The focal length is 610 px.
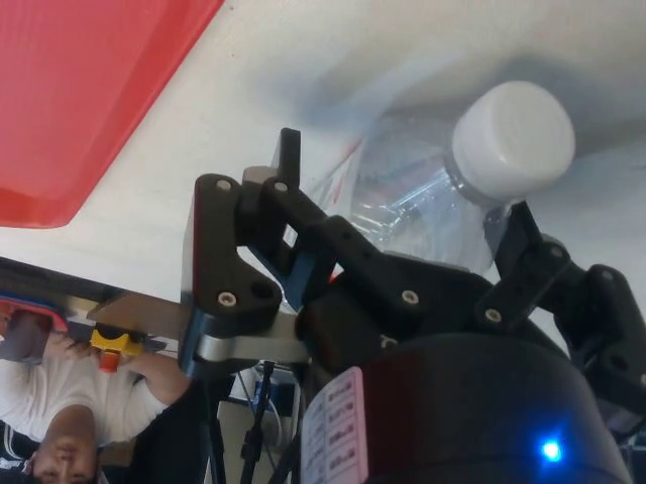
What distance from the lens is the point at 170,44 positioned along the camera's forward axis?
203 mm

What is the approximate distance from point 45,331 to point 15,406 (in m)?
0.587

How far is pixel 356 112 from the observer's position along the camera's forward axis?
24.1cm

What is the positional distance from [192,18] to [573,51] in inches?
4.59

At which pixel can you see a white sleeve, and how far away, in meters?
(137,406), 1.888 meters

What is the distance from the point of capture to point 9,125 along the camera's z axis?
30.1 centimetres

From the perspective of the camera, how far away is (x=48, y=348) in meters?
1.470

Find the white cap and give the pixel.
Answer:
(512, 139)

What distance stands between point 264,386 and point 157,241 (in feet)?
2.995

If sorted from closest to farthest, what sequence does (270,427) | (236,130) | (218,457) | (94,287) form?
(236,130) → (218,457) → (94,287) → (270,427)

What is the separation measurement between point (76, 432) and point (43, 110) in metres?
1.700

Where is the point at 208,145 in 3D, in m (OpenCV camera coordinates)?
(-0.055, -0.051, 0.290)

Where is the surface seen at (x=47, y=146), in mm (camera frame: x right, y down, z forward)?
(-142, -54, 317)

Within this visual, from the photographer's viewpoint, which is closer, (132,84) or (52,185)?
(132,84)

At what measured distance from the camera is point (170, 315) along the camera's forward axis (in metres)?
0.984

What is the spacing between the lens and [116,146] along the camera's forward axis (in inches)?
10.65

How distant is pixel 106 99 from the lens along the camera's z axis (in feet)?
0.849

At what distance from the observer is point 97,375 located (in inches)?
73.13

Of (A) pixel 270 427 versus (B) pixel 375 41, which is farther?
(A) pixel 270 427
